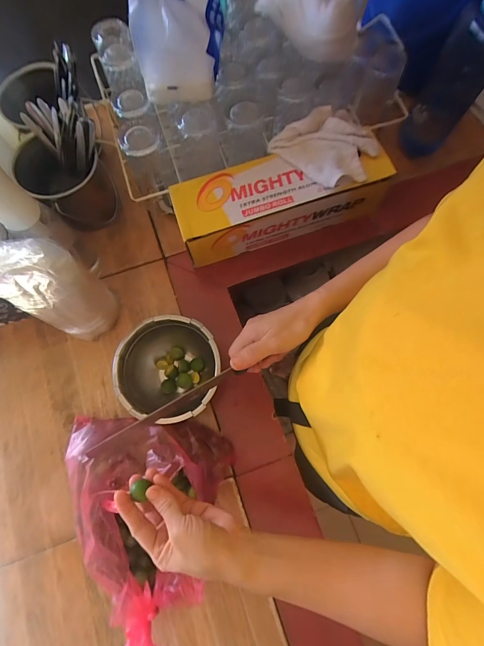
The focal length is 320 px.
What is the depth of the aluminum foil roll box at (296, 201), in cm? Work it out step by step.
Edges: (179, 230), (392, 163)
Real size ≈ 40.2 cm
Size in the image = √((392 − 179)² + (230 − 163)²) = 223 px
Depth = focal length × real size / size in the image = 320 × 40.2 / 223 = 57.7 cm
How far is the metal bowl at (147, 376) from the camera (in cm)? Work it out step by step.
Edges: (111, 369), (221, 369)
Real size ≈ 17.6 cm
Size in the image = 221 − 111 = 110 px
Depth = focal length × real size / size in the image = 320 × 17.6 / 110 = 51.2 cm
